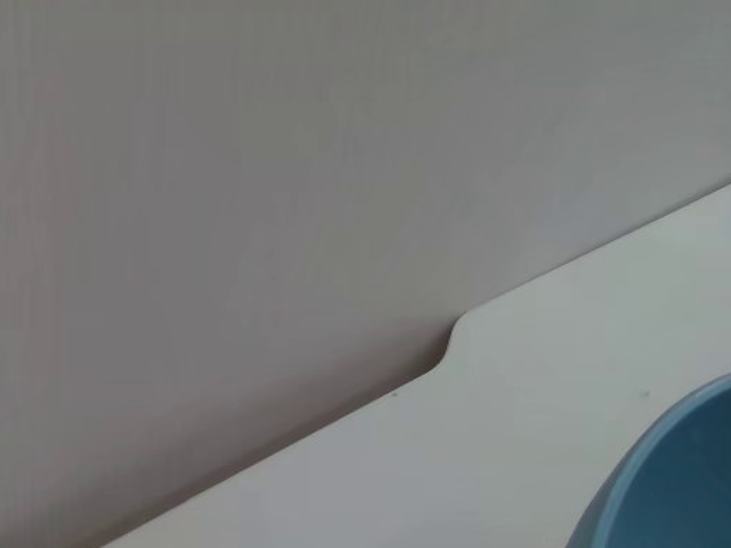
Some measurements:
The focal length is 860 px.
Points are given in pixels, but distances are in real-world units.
How far is the spot at [501, 185] away from the spot at [64, 518]? No need to be exact. Reply in plain English. I'd say 11 inches.
Which is the more faraway one, the spot at [416, 112] or the spot at [619, 26]? Reply in plain English. The farther one is the spot at [619, 26].
How far is the spot at [64, 518] from where the picture was taken? No need to be exact. Reply in plain English. It's about 14 inches away.
Is the spot at [501, 185] at less than 30 inches from the camera? Answer yes or no. yes
What distance is the spot at [558, 354] from the camera at? No need to be exact. Reply in plain English. The camera is 19 inches from the spot at [558, 354].
So is the spot at [691, 234] further from the camera than 40 inches, would you say? Answer yes or no. no
